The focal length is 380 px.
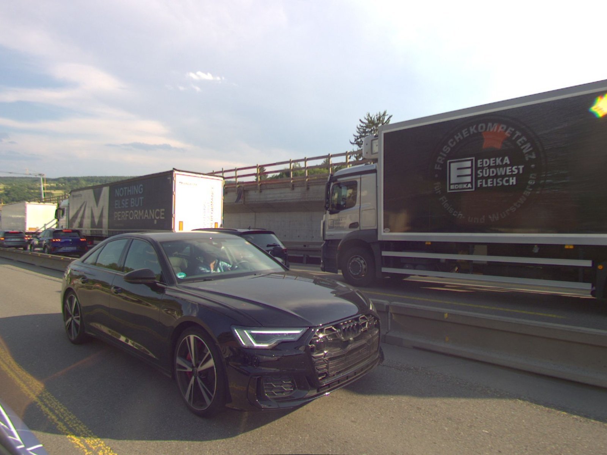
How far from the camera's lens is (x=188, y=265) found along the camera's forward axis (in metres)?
4.95

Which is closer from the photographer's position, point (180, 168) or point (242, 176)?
point (180, 168)

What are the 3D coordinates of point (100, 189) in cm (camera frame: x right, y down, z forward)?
(-1162, -210, 2167)

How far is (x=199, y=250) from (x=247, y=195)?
60.6 ft

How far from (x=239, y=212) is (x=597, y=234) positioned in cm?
2164

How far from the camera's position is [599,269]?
7597 millimetres

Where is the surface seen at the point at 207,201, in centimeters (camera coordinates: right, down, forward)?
(-435, -114, 1707)

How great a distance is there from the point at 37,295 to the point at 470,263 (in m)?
9.69

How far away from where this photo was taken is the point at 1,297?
8.46m

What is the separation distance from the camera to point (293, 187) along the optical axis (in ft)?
69.5

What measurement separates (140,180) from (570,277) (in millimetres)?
17610

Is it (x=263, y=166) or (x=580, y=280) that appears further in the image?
(x=263, y=166)

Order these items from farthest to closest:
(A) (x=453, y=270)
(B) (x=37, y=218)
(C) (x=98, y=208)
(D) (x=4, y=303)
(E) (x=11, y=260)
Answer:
(B) (x=37, y=218) > (C) (x=98, y=208) > (E) (x=11, y=260) > (A) (x=453, y=270) > (D) (x=4, y=303)

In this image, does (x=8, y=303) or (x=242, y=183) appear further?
(x=242, y=183)

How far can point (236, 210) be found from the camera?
2553cm

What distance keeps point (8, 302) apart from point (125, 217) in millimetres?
11986

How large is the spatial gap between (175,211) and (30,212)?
92.0 ft

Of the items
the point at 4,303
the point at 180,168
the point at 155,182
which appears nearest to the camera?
the point at 4,303

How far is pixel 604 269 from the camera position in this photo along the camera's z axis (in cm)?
761

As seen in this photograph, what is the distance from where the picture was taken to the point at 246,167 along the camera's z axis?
76.7ft

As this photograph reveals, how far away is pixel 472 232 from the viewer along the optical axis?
754cm

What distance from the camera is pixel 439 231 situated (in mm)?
7987

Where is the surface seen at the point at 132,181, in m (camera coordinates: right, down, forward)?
(-8.40, -2.18, 18.57)
